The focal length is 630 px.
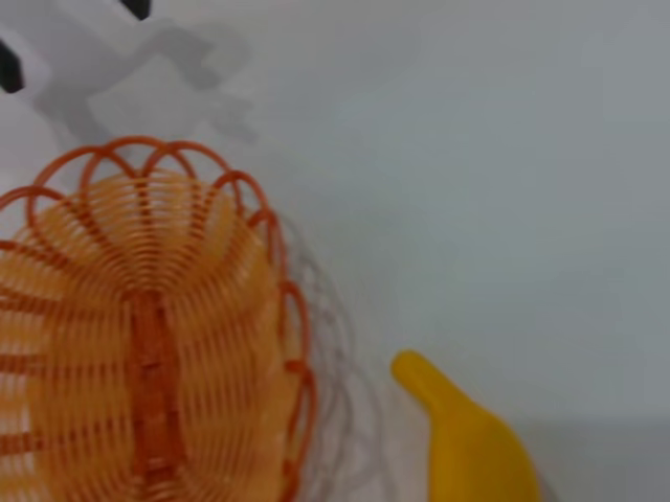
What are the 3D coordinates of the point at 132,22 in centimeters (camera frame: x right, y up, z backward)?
(-12.8, 14.1, -39.3)

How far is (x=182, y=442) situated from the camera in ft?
0.745

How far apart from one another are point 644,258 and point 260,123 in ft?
0.628

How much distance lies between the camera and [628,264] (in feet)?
0.841

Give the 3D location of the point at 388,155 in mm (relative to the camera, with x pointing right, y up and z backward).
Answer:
(23, 47, -306)

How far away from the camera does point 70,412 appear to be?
0.768 feet

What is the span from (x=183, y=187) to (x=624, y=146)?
7.83 inches

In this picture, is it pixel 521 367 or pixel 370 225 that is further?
pixel 370 225

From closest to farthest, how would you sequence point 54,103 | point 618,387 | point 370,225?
1. point 618,387
2. point 370,225
3. point 54,103

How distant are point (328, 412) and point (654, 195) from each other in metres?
0.167

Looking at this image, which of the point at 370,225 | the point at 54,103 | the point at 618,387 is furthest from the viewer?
the point at 54,103

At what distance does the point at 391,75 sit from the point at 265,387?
19.1 centimetres

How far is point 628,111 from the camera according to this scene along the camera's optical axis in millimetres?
305

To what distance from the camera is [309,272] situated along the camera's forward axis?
0.889ft

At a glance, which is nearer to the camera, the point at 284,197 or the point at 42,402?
the point at 42,402

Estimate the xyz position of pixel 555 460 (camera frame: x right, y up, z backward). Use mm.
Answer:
(72, -70, -215)

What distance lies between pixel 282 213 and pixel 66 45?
0.653 feet

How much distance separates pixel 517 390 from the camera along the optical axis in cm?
23.1

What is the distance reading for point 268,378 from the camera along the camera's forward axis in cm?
22.1

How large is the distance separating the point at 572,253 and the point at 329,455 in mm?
128

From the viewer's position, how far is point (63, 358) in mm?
247

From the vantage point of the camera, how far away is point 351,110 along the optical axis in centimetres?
32.7

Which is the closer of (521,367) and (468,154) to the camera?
(521,367)
